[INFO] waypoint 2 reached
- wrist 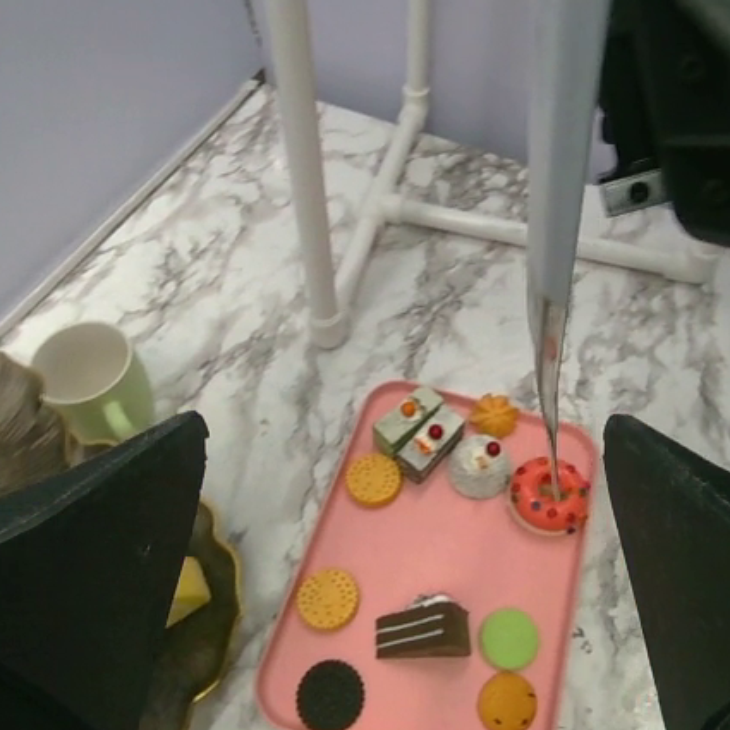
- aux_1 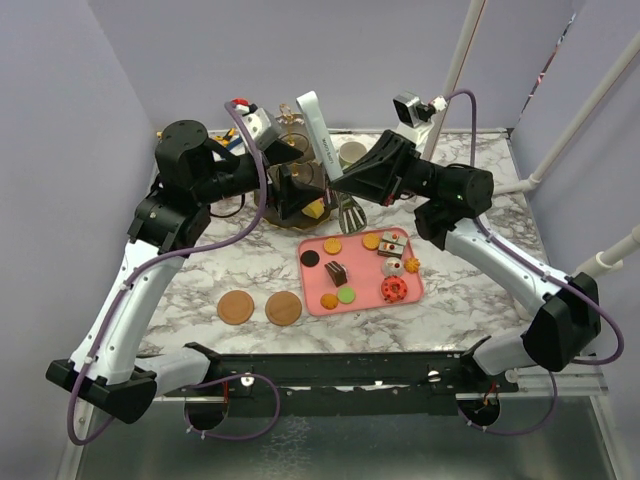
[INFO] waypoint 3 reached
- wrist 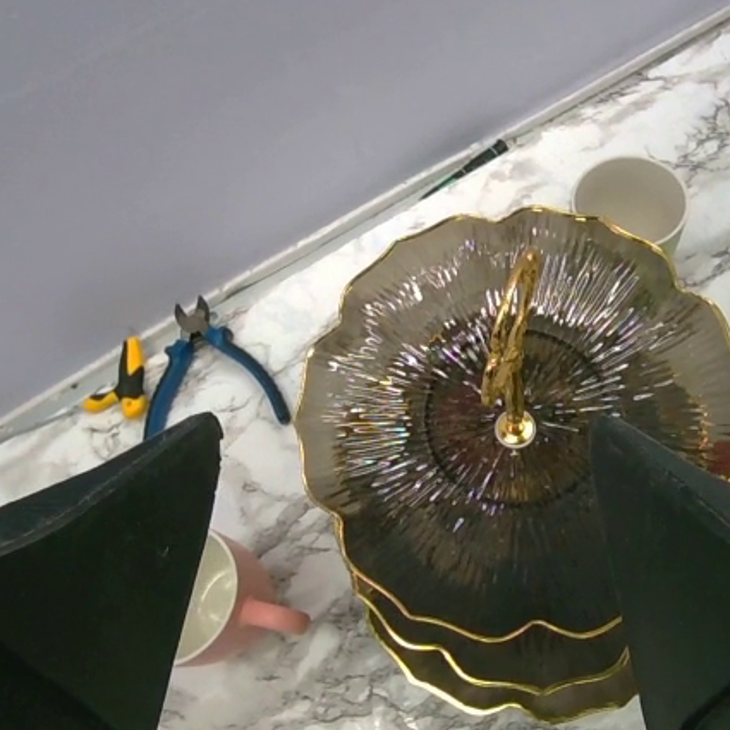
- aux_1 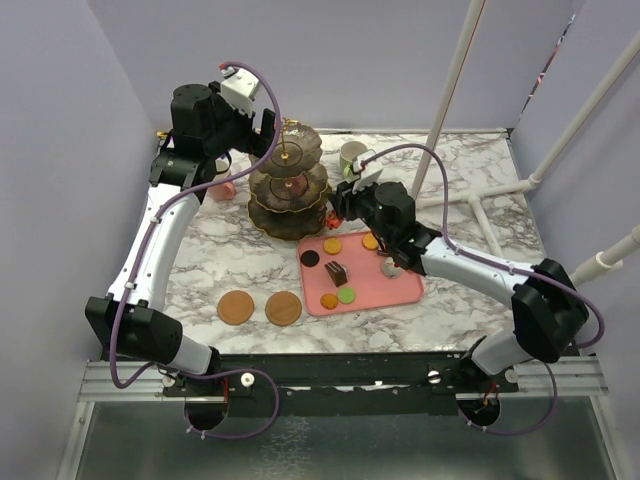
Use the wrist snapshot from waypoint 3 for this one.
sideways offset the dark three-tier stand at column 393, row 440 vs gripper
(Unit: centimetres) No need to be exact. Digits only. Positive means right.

-1

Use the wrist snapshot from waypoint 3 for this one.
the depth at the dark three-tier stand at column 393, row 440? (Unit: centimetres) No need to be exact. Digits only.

27

